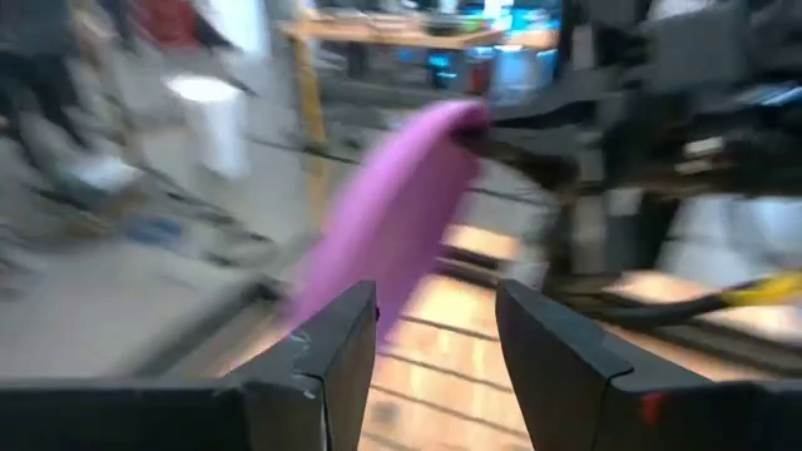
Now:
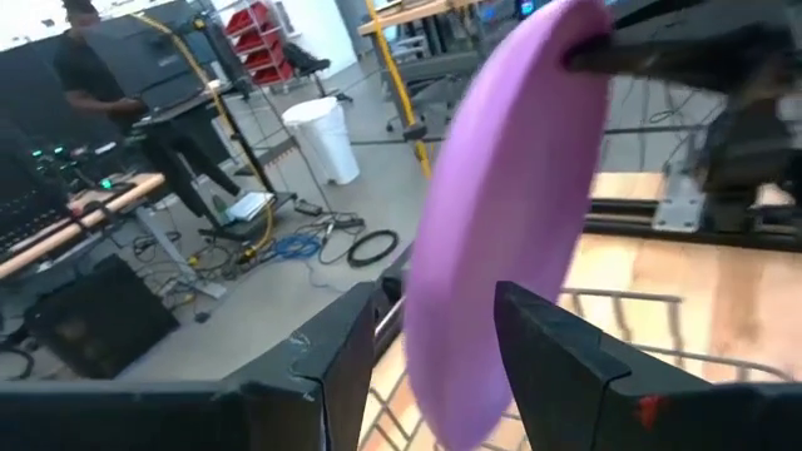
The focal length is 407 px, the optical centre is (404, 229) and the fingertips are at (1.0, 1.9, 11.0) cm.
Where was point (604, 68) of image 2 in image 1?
[480, 152]
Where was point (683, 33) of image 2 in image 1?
[533, 147]
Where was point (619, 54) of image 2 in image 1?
[492, 144]
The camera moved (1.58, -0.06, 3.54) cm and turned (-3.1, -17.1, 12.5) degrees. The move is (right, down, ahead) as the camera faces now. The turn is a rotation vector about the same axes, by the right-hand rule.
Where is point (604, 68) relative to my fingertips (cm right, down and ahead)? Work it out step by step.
In image 1: (480, 152)
Lens distortion: small, but the parallax is too slight for a reliable depth
Estimated depth ≈ 19.5 cm
Right of the camera = (x − centre x) × depth / focal length = (604 − 404) × 19.5 / 407 = 9.6 cm
Down from the camera = (y − centre y) × depth / focal length = (68 − 229) × 19.5 / 407 = -7.7 cm
Offset = (right, down, depth) − fingertips = (9.6, -7.7, 19.5) − (1.0, 1.9, 11.0) = (8.6, -9.6, 8.5) cm
If I closed now, would that point be between the fingertips? no
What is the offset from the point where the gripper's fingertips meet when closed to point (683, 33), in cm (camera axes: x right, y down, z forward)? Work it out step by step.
In image 1: (533, 147)
Lens distortion: small, but the parallax is too slight for a reliable depth
Estimated depth ≈ 16.5 cm
Right of the camera ≈ 11.5 cm
Down from the camera ≈ -8.1 cm
Offset = (right, down, depth) − fingertips = (11.5, -8.1, 16.5) − (1.0, 1.9, 11.0) = (10.5, -10.0, 5.5) cm
If I closed now, would that point be between the fingertips? no
